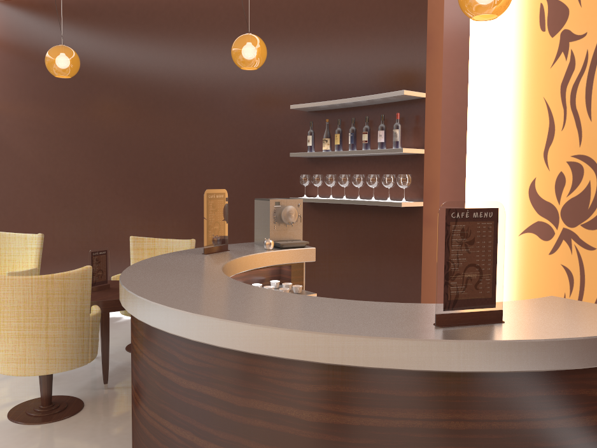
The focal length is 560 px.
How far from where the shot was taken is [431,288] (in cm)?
468

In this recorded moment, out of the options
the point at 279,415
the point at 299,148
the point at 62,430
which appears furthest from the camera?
the point at 299,148

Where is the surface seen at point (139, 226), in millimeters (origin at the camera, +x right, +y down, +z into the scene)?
(-1882, 26, 6661)

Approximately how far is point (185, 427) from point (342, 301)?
770 millimetres

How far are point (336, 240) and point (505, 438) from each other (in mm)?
3573

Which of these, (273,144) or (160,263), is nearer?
(160,263)

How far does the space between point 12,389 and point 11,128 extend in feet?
13.3

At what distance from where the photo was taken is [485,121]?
16.3 feet

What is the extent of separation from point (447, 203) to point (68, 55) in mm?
4309

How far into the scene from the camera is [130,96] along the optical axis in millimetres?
6578

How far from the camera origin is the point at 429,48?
4473 millimetres

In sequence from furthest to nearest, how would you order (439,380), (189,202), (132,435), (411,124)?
(189,202)
(411,124)
(132,435)
(439,380)

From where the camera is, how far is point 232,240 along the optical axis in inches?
241

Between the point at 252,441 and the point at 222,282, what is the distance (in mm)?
835

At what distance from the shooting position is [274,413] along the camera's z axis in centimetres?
192

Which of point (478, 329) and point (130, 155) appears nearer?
point (478, 329)

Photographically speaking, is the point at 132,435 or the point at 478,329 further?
the point at 132,435

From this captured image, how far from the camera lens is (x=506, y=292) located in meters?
4.81

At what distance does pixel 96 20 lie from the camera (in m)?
6.66

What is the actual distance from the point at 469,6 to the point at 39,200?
5855 millimetres

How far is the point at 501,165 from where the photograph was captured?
482cm

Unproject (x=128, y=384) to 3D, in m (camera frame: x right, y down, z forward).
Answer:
(-1.30, 1.23, 4.35)

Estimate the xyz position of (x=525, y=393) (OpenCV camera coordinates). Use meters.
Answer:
(0.72, 0.53, 1.79)
